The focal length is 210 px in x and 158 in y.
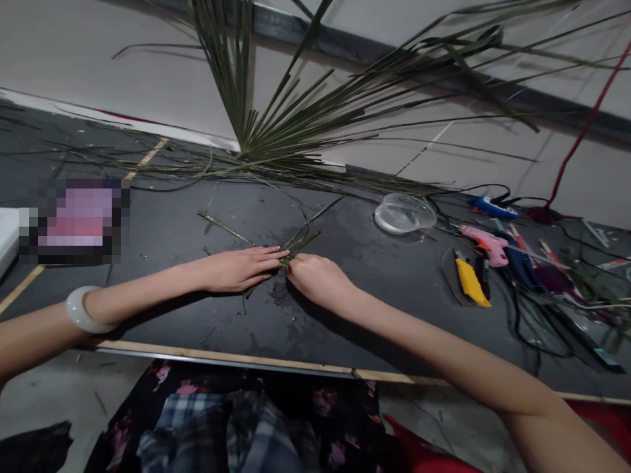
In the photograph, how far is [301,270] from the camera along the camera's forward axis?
0.257 m

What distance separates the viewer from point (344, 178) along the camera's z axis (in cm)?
55.6

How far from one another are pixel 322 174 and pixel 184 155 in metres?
0.327

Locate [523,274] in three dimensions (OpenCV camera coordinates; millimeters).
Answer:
(431, 111, 570)

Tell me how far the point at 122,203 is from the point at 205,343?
12.33 inches

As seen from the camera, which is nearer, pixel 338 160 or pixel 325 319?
pixel 325 319

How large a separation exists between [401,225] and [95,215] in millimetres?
569

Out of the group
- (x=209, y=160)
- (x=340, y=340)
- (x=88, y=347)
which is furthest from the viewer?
(x=209, y=160)

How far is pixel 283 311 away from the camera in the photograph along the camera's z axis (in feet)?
0.954

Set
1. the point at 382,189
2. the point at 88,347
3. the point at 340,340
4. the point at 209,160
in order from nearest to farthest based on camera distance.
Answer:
the point at 88,347 → the point at 340,340 → the point at 209,160 → the point at 382,189

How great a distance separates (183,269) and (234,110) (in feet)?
1.339

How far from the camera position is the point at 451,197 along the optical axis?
28.70 inches

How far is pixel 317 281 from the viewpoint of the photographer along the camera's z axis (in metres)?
0.256

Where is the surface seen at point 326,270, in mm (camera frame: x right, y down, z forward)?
(11, 55, 263)

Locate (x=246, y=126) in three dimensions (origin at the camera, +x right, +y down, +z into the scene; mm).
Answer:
(-140, -296, 406)

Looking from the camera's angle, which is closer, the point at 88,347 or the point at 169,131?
the point at 88,347

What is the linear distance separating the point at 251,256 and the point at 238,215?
0.424 feet

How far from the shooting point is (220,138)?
1.595 ft

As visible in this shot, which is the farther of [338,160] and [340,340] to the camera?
[338,160]

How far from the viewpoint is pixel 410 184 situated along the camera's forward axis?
2.065ft

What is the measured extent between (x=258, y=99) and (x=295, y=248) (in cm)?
44.2

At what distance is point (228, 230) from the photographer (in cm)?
33.7

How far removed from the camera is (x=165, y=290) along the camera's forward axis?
0.204 metres
